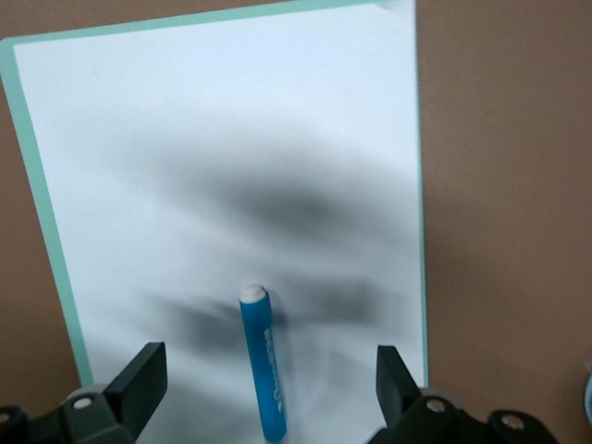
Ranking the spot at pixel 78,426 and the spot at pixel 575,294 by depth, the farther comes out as the spot at pixel 575,294.
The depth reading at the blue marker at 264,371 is 0.209 metres.
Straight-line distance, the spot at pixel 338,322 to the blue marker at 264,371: 0.052 metres.
